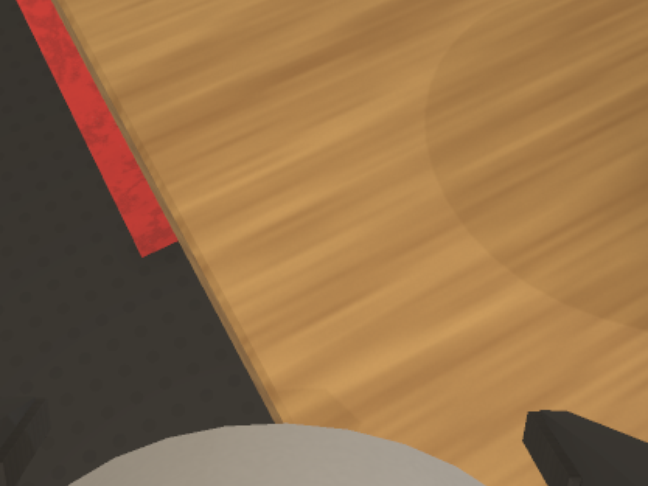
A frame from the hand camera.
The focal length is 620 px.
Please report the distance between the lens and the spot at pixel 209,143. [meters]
0.184 m
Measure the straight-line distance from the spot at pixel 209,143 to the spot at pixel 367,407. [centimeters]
8.9 cm
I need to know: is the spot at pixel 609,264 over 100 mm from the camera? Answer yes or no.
Yes
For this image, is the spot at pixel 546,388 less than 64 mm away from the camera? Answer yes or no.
No
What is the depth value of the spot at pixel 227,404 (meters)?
0.934 m
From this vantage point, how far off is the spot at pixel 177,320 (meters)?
0.989 m
